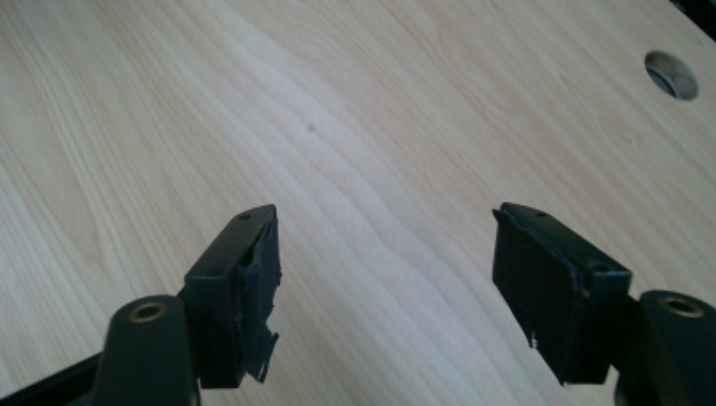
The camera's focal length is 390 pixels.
Next, the distance between the surface at 479,43 and the surface at 624,29. Give it in mm.
149 mm.
Now find how far the surface at 204,192 is from the surface at 638,46. Give it in mm.
348 mm.
Which has the larger depth value, the surface at 635,286 or the surface at 518,75?
The surface at 518,75.
